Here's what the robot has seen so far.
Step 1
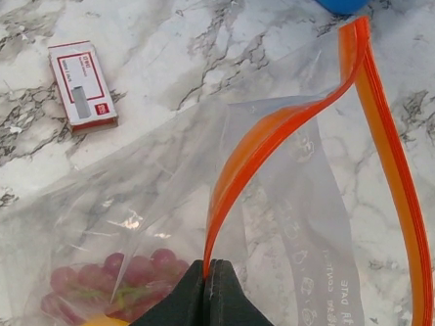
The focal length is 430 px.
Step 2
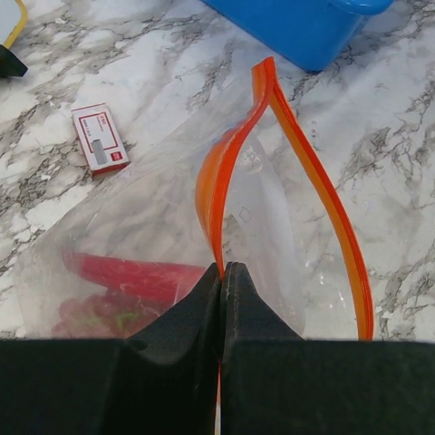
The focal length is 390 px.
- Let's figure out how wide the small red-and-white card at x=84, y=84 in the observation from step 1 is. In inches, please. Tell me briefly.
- About 1.4 inches, judging by the image.
